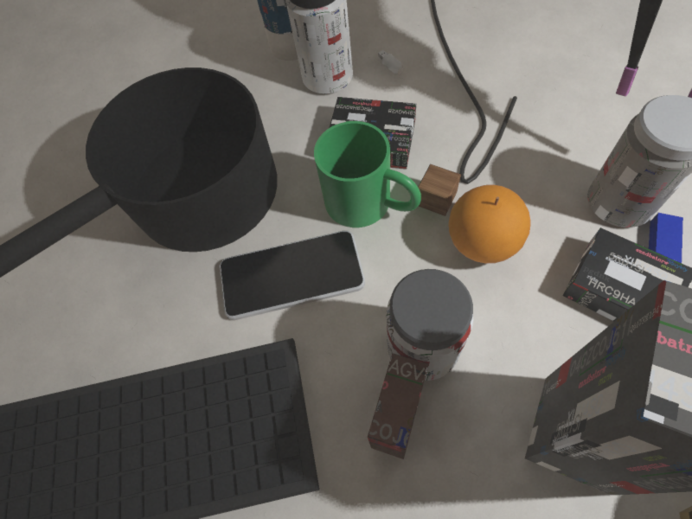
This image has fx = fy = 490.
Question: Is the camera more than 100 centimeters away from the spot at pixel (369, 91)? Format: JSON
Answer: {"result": false}

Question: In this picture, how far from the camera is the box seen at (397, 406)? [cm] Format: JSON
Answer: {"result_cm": 35.2}

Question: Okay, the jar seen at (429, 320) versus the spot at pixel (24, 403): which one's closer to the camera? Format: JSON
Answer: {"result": "jar seen at (429, 320)"}

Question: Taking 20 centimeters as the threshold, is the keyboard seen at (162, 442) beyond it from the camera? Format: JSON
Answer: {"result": true}

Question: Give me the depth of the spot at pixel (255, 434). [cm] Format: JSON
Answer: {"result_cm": 40.9}

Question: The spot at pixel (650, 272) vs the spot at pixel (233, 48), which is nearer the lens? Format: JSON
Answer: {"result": "spot at pixel (650, 272)"}

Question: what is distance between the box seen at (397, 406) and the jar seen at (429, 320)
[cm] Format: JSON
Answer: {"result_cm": 6.6}

